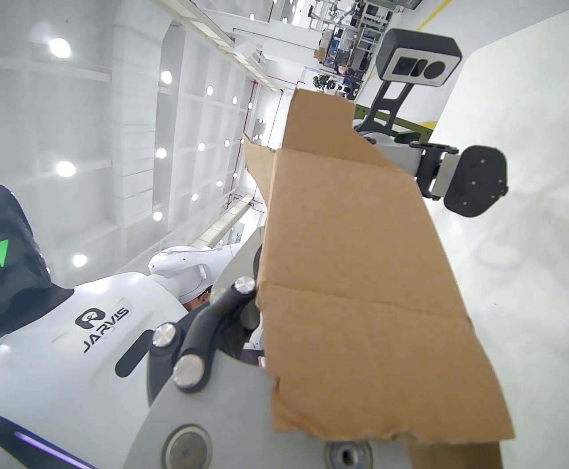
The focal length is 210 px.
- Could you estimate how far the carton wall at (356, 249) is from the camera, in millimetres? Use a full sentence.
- In camera coordinates, the carton wall at (356, 249) has a depth of 79 millimetres.
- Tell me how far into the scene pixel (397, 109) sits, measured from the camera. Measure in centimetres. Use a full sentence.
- The distance from the camera to pixel (397, 109) is 24.5 centimetres.
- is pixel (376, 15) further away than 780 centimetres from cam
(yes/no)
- No
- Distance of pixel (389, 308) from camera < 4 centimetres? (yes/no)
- No
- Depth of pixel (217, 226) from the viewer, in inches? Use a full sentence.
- The z-distance from the camera to pixel (217, 226) is 275.7 inches.
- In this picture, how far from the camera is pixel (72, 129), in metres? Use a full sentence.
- Measured from the camera, pixel (72, 129) is 3.452 metres away.
